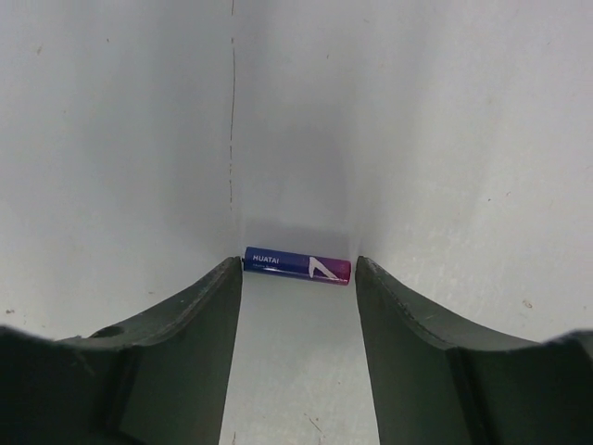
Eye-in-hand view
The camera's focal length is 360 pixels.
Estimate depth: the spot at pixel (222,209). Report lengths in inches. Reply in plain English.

Along the camera's viewing axis, the spot at pixel (222,209) is 6.0 in out.

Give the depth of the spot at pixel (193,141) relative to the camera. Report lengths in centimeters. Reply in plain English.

In this image, the depth of the spot at pixel (193,141) is roughly 14.9 cm.

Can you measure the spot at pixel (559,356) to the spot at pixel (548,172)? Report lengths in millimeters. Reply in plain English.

The real-world distance between the spot at pixel (559,356) and the spot at pixel (548,172) is approximately 134 mm.

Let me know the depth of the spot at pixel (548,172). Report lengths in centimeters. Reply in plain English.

The spot at pixel (548,172) is at a depth of 14.5 cm.

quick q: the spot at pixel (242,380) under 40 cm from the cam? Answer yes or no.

Yes.

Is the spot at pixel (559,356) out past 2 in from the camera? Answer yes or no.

No.

